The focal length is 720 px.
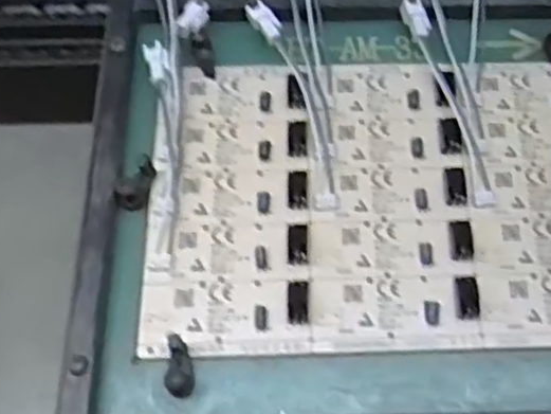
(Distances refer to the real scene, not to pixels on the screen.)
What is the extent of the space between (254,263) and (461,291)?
8.2 cm

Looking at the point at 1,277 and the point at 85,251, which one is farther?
the point at 1,277

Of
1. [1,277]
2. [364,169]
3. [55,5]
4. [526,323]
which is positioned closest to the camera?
[526,323]

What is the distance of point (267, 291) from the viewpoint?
282 mm

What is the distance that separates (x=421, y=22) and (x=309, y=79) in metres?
0.056

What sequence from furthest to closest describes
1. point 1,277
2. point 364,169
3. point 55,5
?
point 1,277 > point 55,5 > point 364,169

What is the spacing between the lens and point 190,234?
0.965 ft

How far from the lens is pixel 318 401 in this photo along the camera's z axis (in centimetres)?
26.2

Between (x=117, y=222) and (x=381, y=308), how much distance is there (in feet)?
0.361

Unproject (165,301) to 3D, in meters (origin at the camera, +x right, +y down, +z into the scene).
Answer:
(-0.042, 0.036, 0.284)

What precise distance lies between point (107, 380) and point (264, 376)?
57mm

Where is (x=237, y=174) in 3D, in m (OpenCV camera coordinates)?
(-0.016, -0.014, 0.304)

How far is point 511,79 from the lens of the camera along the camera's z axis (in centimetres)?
31.5

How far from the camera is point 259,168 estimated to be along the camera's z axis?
11.99 inches

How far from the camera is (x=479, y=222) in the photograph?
0.286m

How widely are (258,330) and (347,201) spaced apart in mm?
64

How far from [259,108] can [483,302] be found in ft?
0.413

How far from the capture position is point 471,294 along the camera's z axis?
0.275m

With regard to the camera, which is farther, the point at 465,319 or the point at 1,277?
the point at 1,277

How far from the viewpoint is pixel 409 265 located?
282 mm

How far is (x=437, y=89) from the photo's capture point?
12.26 inches

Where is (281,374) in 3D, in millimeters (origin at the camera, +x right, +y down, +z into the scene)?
(2, 62, 270)

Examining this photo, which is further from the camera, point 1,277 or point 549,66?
point 1,277
